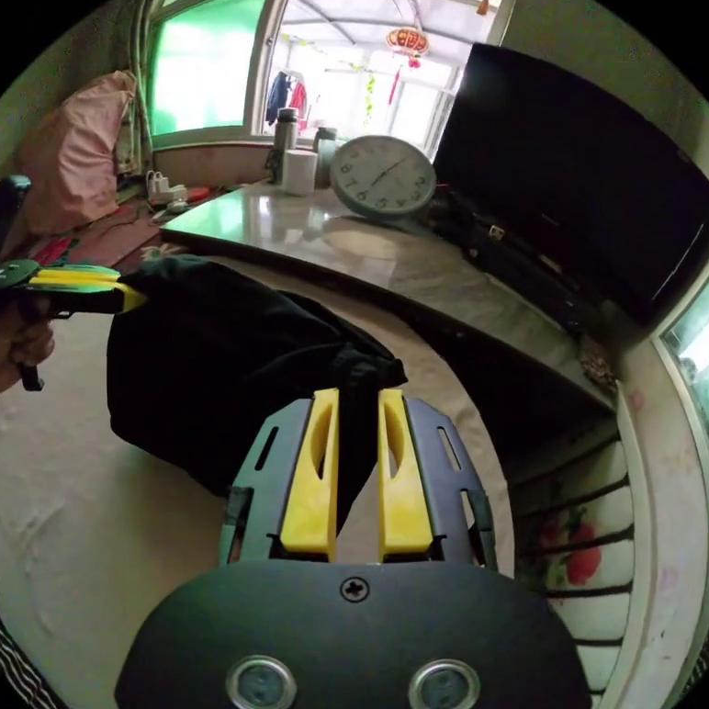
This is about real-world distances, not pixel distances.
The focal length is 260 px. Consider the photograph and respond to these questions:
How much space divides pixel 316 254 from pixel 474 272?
1.421 feet

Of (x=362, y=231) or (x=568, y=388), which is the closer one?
(x=568, y=388)

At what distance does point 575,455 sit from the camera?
1.891ft

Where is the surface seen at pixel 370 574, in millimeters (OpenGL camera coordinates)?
(4, -45, -41)

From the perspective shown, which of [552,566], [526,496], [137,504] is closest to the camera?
[137,504]

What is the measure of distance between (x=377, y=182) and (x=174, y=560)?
97.6 cm

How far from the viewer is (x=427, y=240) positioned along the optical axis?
732 mm

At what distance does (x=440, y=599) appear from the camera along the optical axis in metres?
0.035

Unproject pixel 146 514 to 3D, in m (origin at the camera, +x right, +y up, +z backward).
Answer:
(-0.270, -0.193, -0.219)

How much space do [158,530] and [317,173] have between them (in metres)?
1.065

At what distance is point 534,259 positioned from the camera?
2.097 feet

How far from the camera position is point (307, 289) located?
0.537 meters

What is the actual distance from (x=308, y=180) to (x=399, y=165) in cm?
31.4

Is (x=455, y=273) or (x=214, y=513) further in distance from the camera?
(x=455, y=273)

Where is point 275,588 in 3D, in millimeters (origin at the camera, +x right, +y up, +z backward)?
(-16, -47, -37)

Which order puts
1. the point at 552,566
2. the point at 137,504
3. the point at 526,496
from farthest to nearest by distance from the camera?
the point at 526,496 > the point at 552,566 > the point at 137,504

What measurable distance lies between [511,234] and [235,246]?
0.761m

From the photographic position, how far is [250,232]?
1.890 feet

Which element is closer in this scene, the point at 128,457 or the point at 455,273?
the point at 128,457

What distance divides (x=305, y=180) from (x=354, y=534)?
1.001m

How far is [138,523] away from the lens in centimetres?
20.8

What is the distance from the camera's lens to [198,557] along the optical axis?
207 millimetres

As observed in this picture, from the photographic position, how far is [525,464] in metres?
0.787
